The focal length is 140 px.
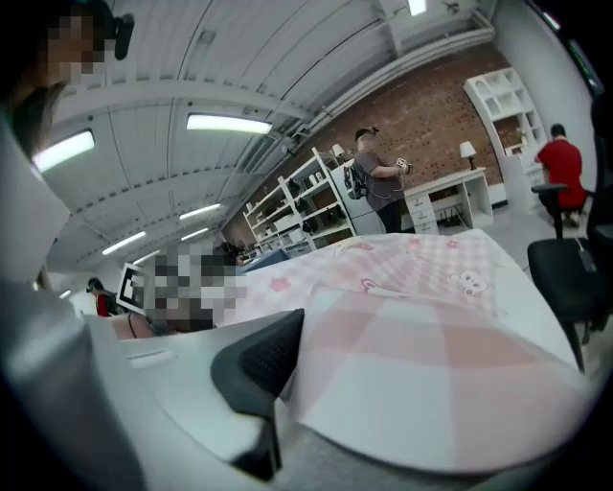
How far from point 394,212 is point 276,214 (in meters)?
2.56

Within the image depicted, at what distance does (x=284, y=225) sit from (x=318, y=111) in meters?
2.52

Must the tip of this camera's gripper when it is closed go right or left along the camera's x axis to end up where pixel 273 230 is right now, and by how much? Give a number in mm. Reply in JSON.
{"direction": "left", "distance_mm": 875}

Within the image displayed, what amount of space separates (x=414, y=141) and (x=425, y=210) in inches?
45.15

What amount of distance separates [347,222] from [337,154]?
112.8 centimetres

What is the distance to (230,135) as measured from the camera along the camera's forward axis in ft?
6.44

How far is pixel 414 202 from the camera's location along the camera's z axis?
1667 mm

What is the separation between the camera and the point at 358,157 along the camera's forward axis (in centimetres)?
132.6

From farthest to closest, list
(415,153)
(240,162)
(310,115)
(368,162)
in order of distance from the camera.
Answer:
(240,162) → (310,115) → (415,153) → (368,162)

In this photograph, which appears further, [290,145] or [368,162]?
[290,145]

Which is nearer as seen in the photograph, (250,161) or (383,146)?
(383,146)

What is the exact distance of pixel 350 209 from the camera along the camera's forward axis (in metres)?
2.24

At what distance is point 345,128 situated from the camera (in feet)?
7.22

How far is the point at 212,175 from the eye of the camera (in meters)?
2.63

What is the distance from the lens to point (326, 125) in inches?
92.83

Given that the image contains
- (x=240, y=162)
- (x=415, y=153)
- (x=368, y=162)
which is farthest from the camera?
(x=240, y=162)

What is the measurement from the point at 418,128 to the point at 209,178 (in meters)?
3.96

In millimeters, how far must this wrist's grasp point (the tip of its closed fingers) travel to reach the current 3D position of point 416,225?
2283

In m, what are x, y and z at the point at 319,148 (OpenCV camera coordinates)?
(0.252, -1.875, 2.645)

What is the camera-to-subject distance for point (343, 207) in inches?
88.19

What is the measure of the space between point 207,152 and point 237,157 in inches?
28.81

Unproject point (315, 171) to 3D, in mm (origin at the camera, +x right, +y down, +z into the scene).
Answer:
(178, -1442, 2837)

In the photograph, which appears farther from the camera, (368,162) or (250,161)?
(250,161)

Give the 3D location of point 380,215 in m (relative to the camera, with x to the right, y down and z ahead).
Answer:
(0.814, -0.279, 1.486)

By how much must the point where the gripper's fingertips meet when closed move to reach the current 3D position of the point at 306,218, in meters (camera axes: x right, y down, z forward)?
(0.006, -0.497, 2.732)

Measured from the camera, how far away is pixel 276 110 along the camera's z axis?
1.68 metres
